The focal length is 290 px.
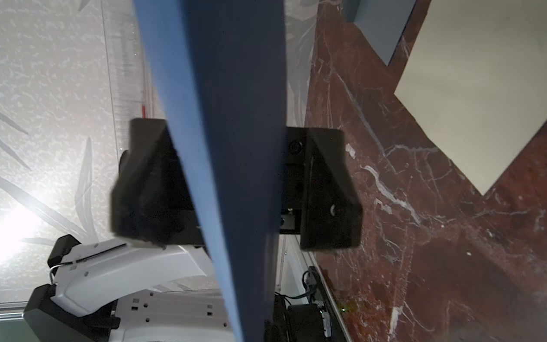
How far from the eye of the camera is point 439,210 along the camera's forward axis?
269 millimetres

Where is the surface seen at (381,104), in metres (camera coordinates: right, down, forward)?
(0.128, -0.074, 0.354)

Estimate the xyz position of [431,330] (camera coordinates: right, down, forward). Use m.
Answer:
(0.146, 0.139, 0.282)

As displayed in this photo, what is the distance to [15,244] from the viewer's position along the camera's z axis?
2.262 ft

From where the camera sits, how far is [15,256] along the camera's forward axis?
0.701 m

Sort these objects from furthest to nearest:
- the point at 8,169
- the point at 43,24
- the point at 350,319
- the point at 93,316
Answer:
1. the point at 8,169
2. the point at 43,24
3. the point at 350,319
4. the point at 93,316

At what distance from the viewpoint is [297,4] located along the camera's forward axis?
0.589m

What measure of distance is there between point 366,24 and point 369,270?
0.296 meters

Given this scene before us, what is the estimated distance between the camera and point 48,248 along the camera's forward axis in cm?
71.1

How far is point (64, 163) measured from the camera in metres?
0.634

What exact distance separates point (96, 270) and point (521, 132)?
1.247 feet

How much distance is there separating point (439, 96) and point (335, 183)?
0.634ft

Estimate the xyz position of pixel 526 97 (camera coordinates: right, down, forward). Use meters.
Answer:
(0.160, -0.044, 0.194)

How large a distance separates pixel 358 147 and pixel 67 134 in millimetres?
602

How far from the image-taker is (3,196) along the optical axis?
2.088ft

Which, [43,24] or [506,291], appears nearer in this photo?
[506,291]

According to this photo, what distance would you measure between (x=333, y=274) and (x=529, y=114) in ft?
1.216

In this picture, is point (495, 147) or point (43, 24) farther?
point (43, 24)

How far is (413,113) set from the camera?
11.69 inches

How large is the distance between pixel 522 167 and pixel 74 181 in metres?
0.776

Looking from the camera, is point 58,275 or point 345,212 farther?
point 58,275

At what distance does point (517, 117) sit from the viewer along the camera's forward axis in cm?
20.0

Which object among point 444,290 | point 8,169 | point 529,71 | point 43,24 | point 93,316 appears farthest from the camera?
point 8,169
